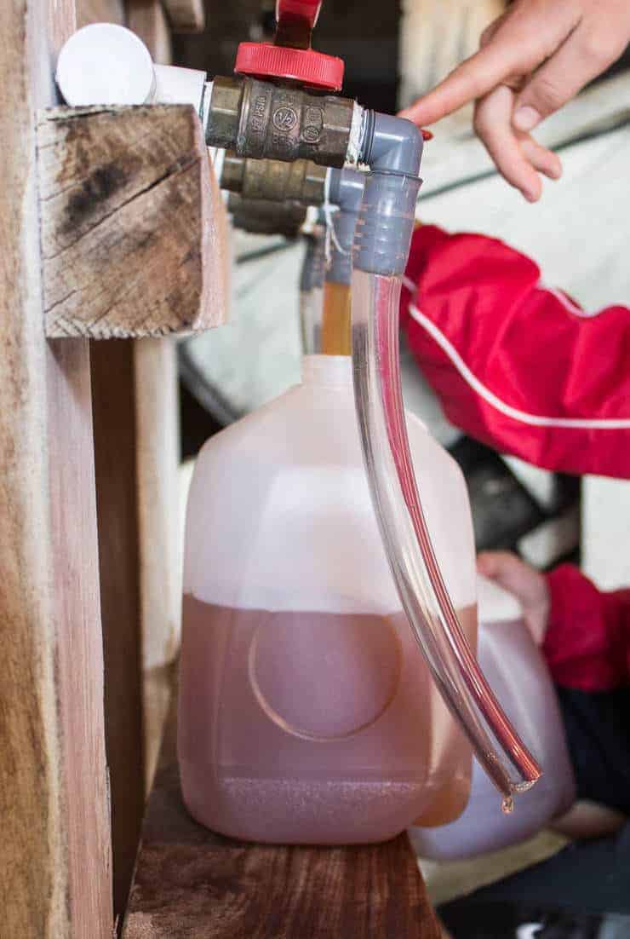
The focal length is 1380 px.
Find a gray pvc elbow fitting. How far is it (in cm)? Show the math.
Pixel: (387, 194)
Edges: (381, 273), (392, 118)
Span in pixels = √((392 - 381)² + (273 - 118)²) = 155 px
Physical span ≈ 7.3 cm
Distance = focal length · physical span / span in pixels = 1380 · 7.3 / 155 = 65.0 cm
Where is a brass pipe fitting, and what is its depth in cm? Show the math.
Pixel: (277, 121)
Edges: (210, 110), (349, 135)
Span in pixels = √((349 - 210)² + (135 - 110)²) = 141 px
Physical span ≈ 6.1 cm
Distance = focal length · physical span / span in pixels = 1380 · 6.1 / 141 = 59.7 cm
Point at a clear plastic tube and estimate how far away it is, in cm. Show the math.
Pixel: (415, 532)
Edges: (355, 269), (506, 810)
Span in pixels = √((506 - 355)² + (810 - 269)²) = 562 px
Physical span ≈ 27.0 cm
Distance = focal length · physical span / span in pixels = 1380 · 27.0 / 562 = 66.3 cm
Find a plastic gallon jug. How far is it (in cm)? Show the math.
Pixel: (313, 630)
Edges: (306, 360), (324, 840)
Span in pixels = √((324 - 306)² + (840 - 360)²) = 480 px
Physical span ≈ 28.2 cm
Distance = focal length · physical span / span in pixels = 1380 · 28.2 / 480 = 81.1 cm
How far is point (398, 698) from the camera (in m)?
0.81
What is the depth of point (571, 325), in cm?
106.6
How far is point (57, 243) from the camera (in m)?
0.53
